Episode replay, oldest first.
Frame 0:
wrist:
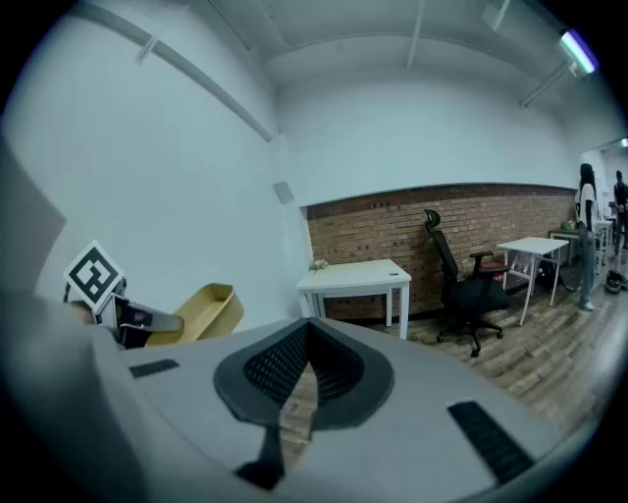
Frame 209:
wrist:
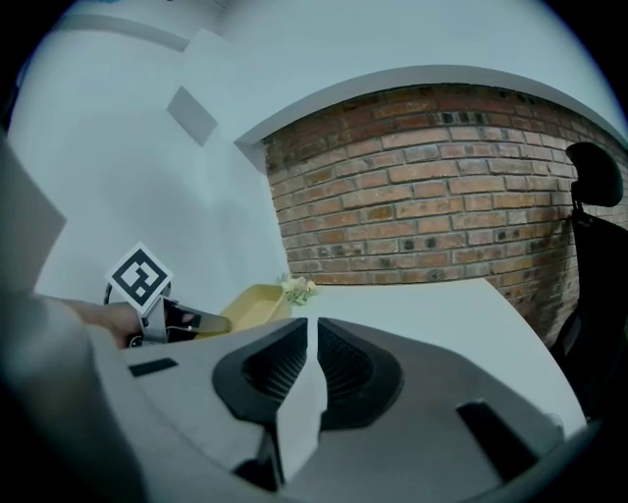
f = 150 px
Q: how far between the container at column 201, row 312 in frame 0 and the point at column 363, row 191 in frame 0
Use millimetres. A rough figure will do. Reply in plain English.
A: Close to 1400 millimeters.
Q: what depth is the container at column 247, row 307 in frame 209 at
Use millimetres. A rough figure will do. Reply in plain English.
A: Maybe 265 millimeters.
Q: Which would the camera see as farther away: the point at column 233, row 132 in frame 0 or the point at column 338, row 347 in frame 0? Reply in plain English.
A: The point at column 233, row 132 in frame 0.
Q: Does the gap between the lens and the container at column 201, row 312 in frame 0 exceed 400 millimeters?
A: no
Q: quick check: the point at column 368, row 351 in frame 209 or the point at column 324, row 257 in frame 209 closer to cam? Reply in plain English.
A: The point at column 368, row 351 in frame 209 is in front.
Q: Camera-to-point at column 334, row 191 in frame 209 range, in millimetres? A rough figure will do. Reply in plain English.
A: It's 512 millimeters away.
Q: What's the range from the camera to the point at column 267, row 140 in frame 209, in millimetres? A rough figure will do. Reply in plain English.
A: Approximately 560 millimeters.
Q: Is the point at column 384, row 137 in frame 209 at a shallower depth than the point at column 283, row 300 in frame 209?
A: no
